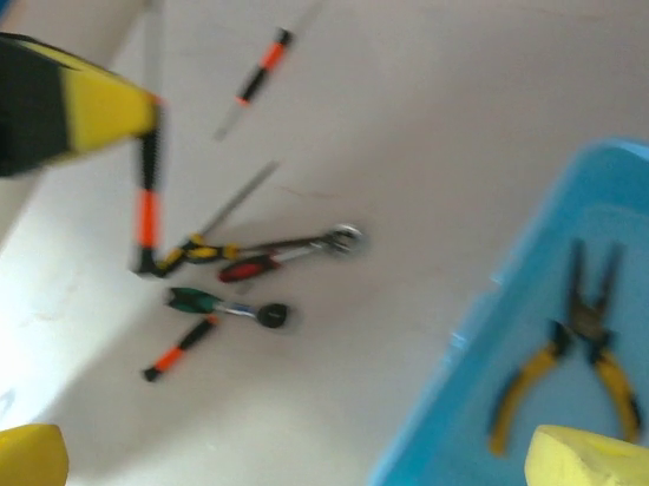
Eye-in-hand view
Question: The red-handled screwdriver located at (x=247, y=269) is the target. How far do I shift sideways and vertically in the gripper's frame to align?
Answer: 45 millimetres to the left; 112 millimetres down

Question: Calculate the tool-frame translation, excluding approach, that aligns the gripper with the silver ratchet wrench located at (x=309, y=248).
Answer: 13 millimetres to the right; 86 millimetres down

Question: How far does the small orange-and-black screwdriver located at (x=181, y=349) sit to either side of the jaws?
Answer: 110 millimetres to the left

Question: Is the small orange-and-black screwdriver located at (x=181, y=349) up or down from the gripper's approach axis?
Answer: Down

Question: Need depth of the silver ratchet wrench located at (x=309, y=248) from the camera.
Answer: 413 millimetres

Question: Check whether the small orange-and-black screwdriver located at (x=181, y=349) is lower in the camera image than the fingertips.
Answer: No

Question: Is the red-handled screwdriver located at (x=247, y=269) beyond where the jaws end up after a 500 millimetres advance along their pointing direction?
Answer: No

